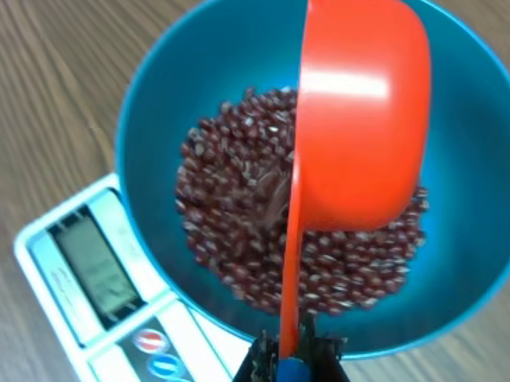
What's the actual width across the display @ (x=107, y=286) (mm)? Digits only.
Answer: 22
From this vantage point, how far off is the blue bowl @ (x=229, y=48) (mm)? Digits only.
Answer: 217
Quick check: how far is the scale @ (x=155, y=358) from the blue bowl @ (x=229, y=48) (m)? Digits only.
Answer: 0.156
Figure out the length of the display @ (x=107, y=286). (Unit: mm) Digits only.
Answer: 54
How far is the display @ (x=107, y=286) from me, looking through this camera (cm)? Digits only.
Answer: 23.3
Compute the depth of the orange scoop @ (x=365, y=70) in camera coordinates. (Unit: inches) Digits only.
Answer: 3.6
